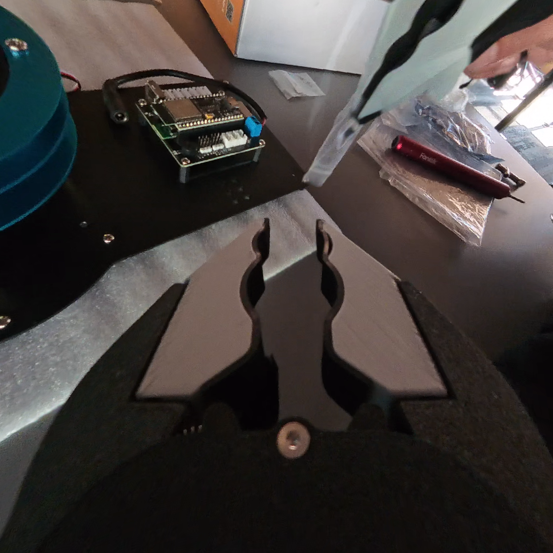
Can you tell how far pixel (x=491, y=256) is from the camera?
Around 11.5 inches.
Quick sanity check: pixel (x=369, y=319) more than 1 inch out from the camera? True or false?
true
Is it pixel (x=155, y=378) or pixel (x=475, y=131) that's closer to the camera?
Pixel (x=155, y=378) is the nearer one.
